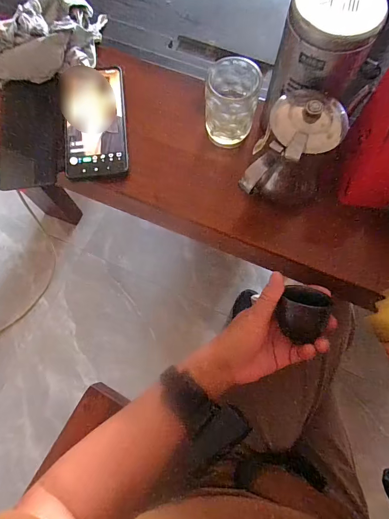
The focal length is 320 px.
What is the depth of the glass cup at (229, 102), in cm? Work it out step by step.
Edge pixels: (238, 56), (220, 147)
Physical size: about 10.9 cm
Apparent size = sqrt((238 - 220)^2 + (147 - 56)^2) = 93 px
Distance = focal length * physical size / apparent size = 320 * 10.9 / 93 = 37.5 cm
